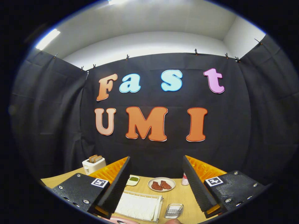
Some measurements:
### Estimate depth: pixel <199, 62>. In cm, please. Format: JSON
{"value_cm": 75.6}

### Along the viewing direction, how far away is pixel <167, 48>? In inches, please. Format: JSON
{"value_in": 38.4}

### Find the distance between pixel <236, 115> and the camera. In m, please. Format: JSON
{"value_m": 0.596}

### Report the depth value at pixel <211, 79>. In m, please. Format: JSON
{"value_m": 0.704}

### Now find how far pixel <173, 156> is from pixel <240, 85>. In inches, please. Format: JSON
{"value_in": 36.7}

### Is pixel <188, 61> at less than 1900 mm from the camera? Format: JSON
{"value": true}

